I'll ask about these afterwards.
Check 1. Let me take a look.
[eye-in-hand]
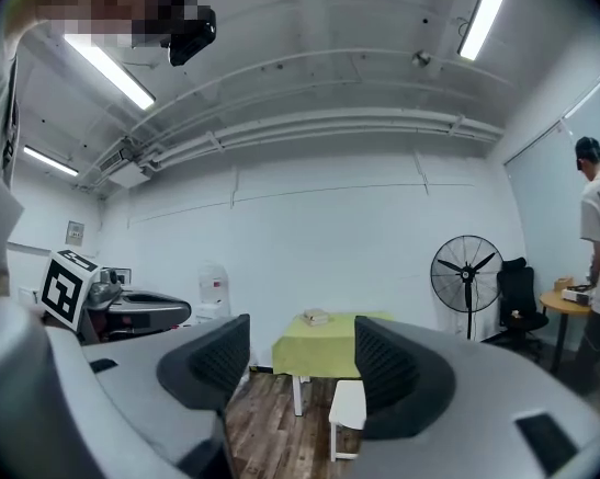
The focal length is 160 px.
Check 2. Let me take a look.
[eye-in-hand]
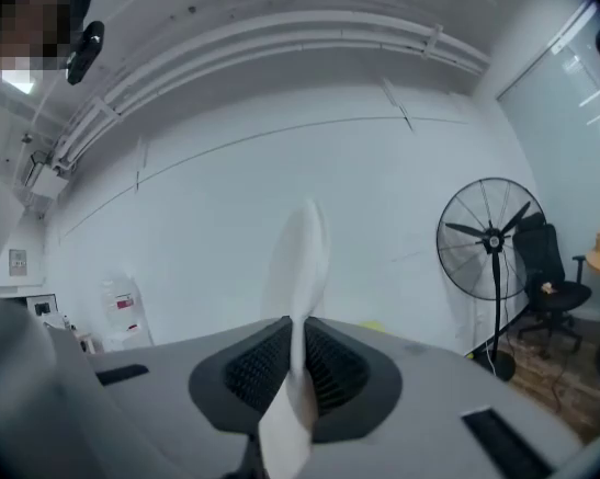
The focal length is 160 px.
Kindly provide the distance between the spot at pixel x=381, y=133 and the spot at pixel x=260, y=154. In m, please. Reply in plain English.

Straight line: 0.98 meters.

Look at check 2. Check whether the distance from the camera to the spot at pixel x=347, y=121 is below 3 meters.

Yes

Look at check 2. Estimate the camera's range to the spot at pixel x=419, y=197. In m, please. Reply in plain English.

About 1.08 meters from the camera.

